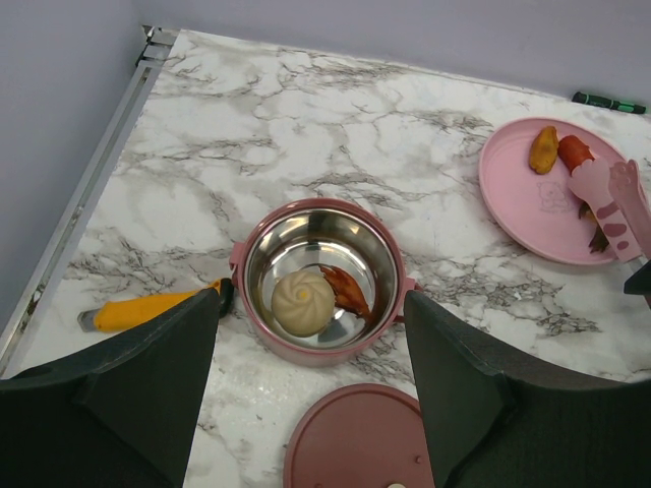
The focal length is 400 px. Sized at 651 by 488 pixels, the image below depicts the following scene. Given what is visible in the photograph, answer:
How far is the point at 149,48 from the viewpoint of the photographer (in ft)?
1.81

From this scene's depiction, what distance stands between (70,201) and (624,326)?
2.050 ft

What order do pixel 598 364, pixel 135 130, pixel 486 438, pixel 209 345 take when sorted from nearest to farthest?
pixel 486 438, pixel 209 345, pixel 598 364, pixel 135 130

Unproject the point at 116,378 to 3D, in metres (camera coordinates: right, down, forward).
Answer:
(-0.042, 0.025, 0.077)

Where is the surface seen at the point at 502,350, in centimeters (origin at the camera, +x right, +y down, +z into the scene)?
(3.9, 2.3, 8.9)

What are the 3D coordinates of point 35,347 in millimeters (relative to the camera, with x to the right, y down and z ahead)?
(-270, 90, 362)

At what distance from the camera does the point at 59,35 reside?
41.1 centimetres

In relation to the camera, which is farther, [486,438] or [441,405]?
[441,405]

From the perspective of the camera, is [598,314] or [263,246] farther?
[598,314]

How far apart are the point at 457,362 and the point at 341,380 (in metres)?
0.30

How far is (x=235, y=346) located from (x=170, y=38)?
1.464 feet

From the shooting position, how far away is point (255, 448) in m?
0.34

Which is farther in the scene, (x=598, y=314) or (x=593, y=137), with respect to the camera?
(x=593, y=137)

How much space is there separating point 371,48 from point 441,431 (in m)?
0.55

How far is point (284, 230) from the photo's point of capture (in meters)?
0.38

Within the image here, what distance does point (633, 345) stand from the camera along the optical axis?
409mm

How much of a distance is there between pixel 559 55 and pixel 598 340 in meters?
0.36

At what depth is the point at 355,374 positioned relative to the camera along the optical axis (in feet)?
1.23

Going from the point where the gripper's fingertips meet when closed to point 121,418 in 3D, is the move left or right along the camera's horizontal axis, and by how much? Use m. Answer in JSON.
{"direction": "left", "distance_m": 0.035}

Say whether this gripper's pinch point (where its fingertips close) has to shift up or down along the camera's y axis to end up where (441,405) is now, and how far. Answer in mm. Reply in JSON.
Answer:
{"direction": "down", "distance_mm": 21}

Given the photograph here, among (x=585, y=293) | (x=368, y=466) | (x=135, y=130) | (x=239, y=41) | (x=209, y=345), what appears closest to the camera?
(x=209, y=345)

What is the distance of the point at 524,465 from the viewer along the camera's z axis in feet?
0.21

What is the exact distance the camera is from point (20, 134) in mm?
381

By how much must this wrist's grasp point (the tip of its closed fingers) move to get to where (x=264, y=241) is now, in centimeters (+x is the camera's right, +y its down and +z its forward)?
(-5.2, -2.6, 21.8)

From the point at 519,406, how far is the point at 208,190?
426 millimetres

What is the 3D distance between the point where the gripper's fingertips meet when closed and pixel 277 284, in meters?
0.23

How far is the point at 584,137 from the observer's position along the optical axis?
497 millimetres
